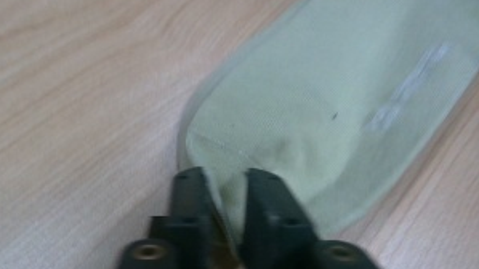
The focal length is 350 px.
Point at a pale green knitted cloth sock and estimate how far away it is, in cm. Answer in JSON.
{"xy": [321, 109], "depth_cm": 12.3}
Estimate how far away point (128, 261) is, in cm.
6.9
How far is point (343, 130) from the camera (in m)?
0.120
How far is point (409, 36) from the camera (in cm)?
14.5
